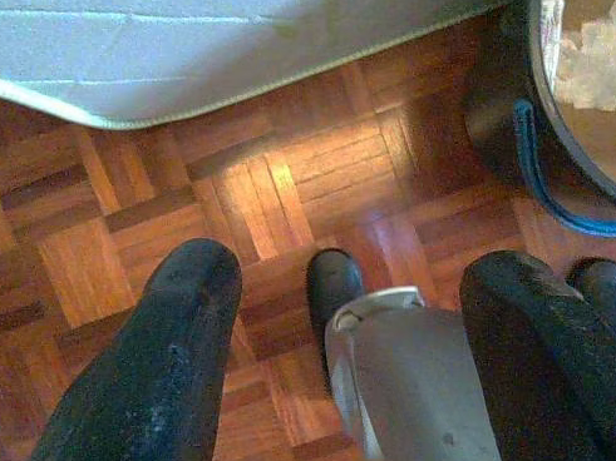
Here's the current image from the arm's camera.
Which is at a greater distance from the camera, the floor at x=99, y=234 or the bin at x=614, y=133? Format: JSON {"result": "floor"}
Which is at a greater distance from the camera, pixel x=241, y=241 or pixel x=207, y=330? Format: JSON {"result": "pixel x=241, y=241"}
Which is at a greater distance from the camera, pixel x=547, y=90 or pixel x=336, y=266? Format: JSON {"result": "pixel x=336, y=266"}
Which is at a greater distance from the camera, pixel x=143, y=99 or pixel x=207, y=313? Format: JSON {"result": "pixel x=143, y=99"}
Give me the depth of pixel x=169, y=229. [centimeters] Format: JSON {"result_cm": 65.1}
